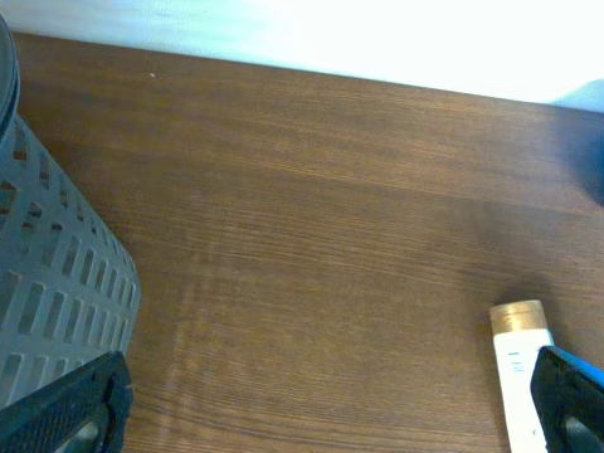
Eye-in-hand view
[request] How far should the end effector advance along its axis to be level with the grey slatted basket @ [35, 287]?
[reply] roughly 11.4cm
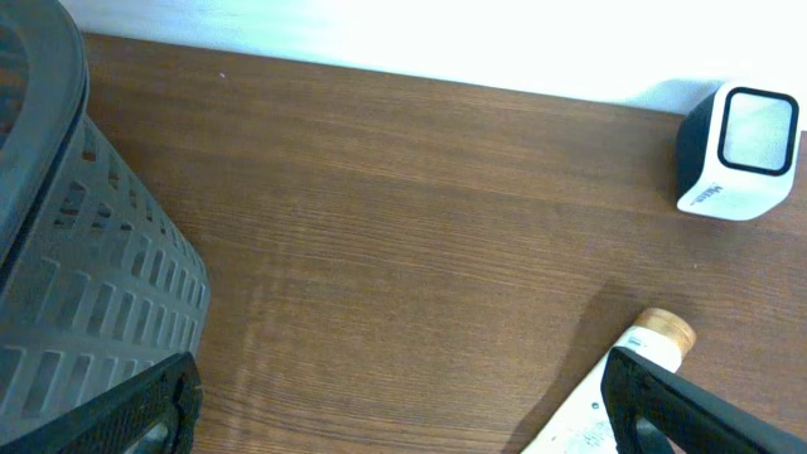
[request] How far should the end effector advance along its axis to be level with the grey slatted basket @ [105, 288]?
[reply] roughly 11.4cm
